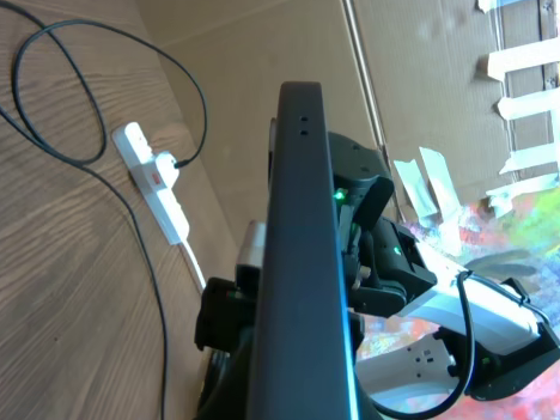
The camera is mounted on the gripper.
Input: In this picture, how far from the camera is the spot at pixel column 469, row 287? Round it.
Output: 37cm
Input: Depth reading at the spot at pixel column 473, row 241? Round it.
Output: 107cm
Input: Which of the spot at pixel column 293, row 43 and the spot at pixel column 59, row 53 is at the front, depth-wise?
Output: The spot at pixel column 59, row 53
Input: Is the gap between the camera and the spot at pixel column 534, row 333 smaller than 84cm? (yes/no)
Output: Yes
Input: What's the depth of the spot at pixel column 527, row 408 in this frame? Round it.
Output: 128cm
